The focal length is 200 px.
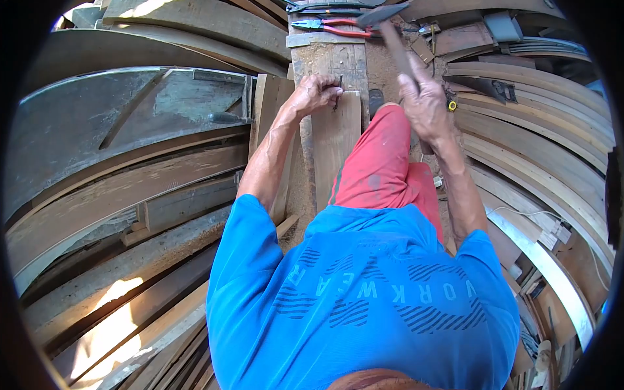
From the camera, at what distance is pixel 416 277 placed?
0.792 ft

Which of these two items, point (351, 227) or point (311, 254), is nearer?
point (311, 254)

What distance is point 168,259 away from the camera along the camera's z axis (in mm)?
520

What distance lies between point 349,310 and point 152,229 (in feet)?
2.019

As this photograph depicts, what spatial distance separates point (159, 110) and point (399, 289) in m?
0.599

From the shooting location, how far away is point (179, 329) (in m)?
0.511

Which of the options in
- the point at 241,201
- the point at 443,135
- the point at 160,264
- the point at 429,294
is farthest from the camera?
the point at 160,264

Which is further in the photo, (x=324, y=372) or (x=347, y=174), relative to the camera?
(x=347, y=174)

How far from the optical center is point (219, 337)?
0.159 meters

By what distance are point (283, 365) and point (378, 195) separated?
0.386 m

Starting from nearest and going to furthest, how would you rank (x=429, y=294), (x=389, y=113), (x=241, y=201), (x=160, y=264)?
(x=429, y=294) → (x=241, y=201) → (x=389, y=113) → (x=160, y=264)

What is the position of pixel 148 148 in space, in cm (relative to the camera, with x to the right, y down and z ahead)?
(-43.6, -12.7, 39.8)

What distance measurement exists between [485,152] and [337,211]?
111.0 centimetres

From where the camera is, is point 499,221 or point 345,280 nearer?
point 345,280

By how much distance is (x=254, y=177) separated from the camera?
0.374 metres

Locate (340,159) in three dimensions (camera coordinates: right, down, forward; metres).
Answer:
(0.072, -0.091, 0.510)

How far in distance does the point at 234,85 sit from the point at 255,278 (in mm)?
583

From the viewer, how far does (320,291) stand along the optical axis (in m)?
0.236

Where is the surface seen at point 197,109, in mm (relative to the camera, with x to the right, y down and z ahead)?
(-329, -246, 477)

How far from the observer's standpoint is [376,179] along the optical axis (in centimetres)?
44.2

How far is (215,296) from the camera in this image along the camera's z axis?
0.679ft

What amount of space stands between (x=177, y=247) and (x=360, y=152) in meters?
0.629

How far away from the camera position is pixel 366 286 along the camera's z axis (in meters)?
0.241
